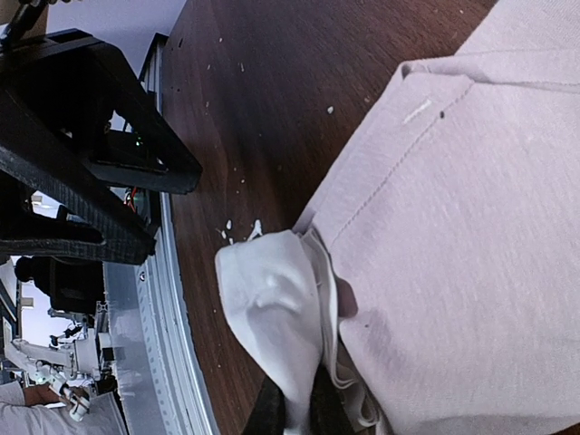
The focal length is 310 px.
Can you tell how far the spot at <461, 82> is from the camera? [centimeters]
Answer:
6.4 cm
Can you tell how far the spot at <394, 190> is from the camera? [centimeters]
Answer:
7.6 cm
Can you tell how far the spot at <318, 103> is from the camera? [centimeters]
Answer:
11.1 cm
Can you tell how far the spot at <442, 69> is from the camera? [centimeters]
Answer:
6.9 cm
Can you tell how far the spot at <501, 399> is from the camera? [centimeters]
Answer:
5.0 cm
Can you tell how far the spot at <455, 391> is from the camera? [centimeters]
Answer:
5.8 cm
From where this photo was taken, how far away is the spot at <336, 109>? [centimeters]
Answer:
10.4 cm
